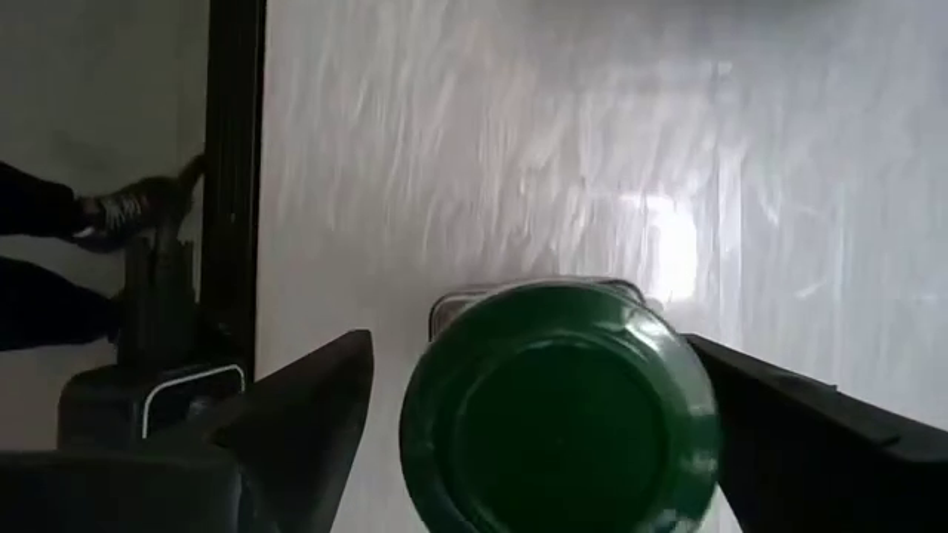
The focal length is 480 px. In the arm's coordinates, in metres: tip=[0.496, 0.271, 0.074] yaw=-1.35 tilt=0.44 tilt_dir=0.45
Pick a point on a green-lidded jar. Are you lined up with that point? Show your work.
Green-lidded jar: at (560, 438)
Going straight down, the gripper lands at: (527, 349)
Gap right in the picture ≈ 0.005 m
Gap up in the picture ≈ -0.007 m
Picture right, in the arm's axes = (cos(yaw), sin(yaw)) = (cos(-1.35), sin(-1.35)) = (0.219, -0.976)
Picture up, in the arm's axes = (-sin(yaw), cos(yaw)) = (0.976, 0.219)
Move = gap right · picture right + gap up · picture up = 0.005 · (0.219, -0.976) + (-0.007) · (0.976, 0.219) = (-0.006, -0.006) m
Goal = tip + move = (0.496, 0.271) + (-0.006, -0.006) = (0.490, 0.265) m
Length of the move = √((-0.006)² + (-0.006)²) = 0.008 m
Lined up (within 0.02 m)? 0.008 < 0.02, so yes
